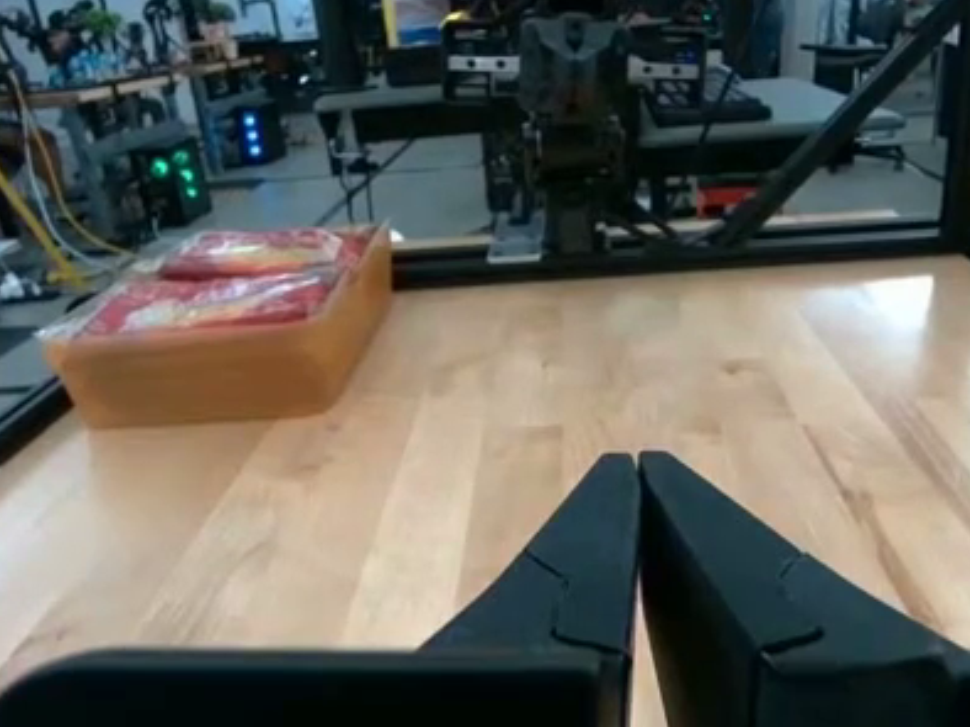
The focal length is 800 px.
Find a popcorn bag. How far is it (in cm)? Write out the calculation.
Location: (222, 338)
Opposite edges: (40, 337), (382, 316)
Size in the image = sqrt((382 - 40)**2 + (337 - 316)**2) = 343 px
True size ~ 23.3 cm
Depth = focal length * true size / size in the image = 800 * 23.3 / 343 = 54.3 cm
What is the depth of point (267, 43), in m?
4.959
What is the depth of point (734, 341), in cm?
58.9
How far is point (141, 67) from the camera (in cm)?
449.6
